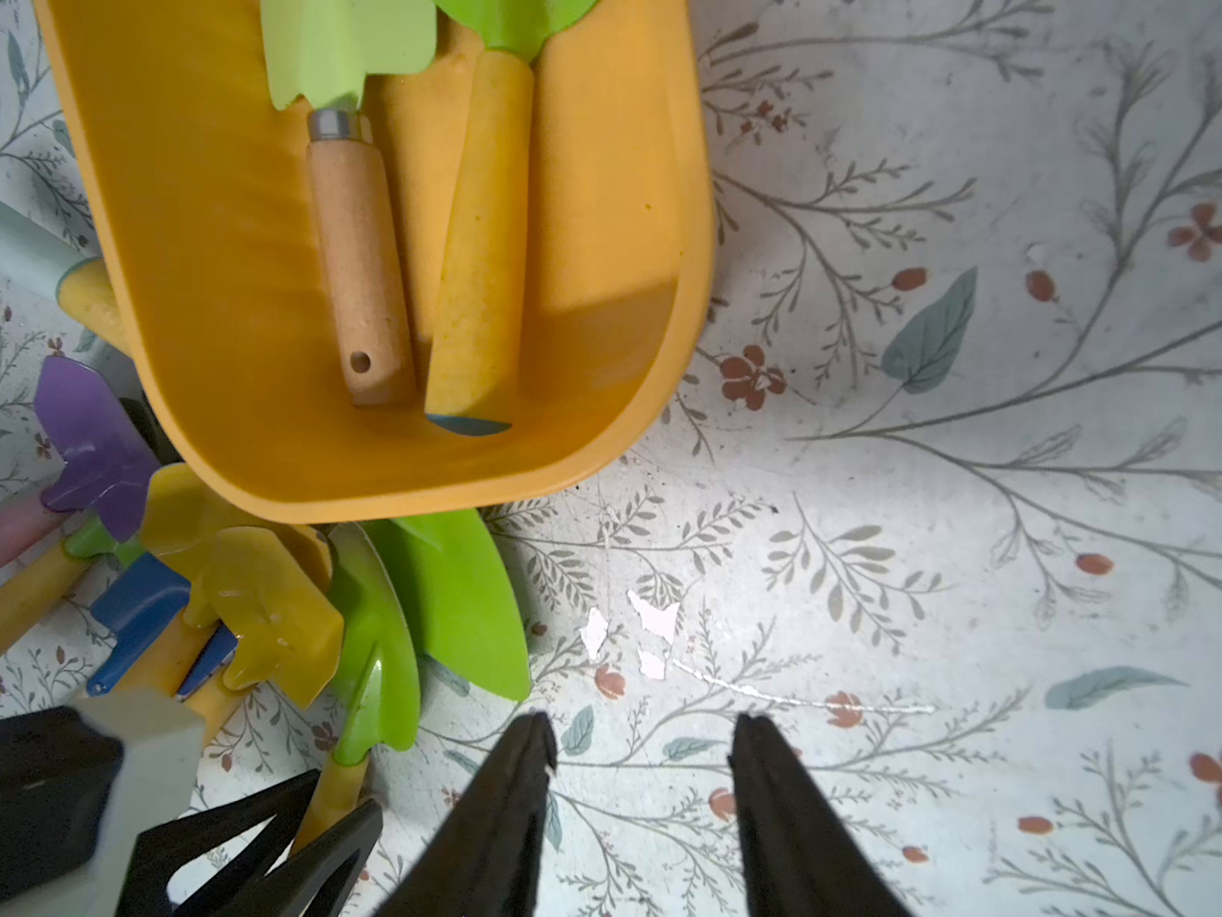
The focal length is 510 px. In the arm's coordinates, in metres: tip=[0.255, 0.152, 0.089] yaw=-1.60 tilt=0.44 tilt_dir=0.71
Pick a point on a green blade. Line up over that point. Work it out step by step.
Green blade: at (329, 43)
Going straight down, the gripper lands at: (723, 573)
Error right in the picture ≈ -0.127 m
Error up in the picture ≈ 0.160 m
Picture right, in the arm's axes = (cos(yaw), sin(yaw)) = (cos(-1.60), sin(-1.60)) = (-0.029, -1.000)
Picture up, in the arm's axes = (-sin(yaw), cos(yaw)) = (1.000, -0.029)
Move = error right × picture right + error up × picture up = -0.127 × (-0.029, -1.000) + 0.160 × (1.000, -0.029) = (0.164, 0.122) m
Target = tip + move = (0.255, 0.152) + (0.164, 0.122) = (0.419, 0.274) m
Length of the move = √(0.164² + 0.122²) = 0.204 m
Lined up before the move (within 0.02 m)? 0.204 ≥ 0.02, so no
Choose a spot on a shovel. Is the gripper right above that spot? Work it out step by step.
Shovel: at (482, 284)
Going straight down, the gripper lands at: (723, 573)
Error right in the picture ≈ -0.065 m
Error up in the picture ≈ 0.085 m
Picture right, in the arm's axes = (cos(yaw), sin(yaw)) = (cos(-1.60), sin(-1.60)) = (-0.029, -1.000)
Picture up, in the arm's axes = (-sin(yaw), cos(yaw)) = (1.000, -0.029)
Move = error right × picture right + error up × picture up = -0.065 × (-0.029, -1.000) + 0.085 × (1.000, -0.029) = (0.087, 0.063) m
Target = tip + move = (0.255, 0.152) + (0.087, 0.063) = (0.342, 0.215) m
Length of the move = √(0.087² + 0.063²) = 0.107 m
Lined up (within 0.02 m)? 0.107 ≥ 0.02, so no
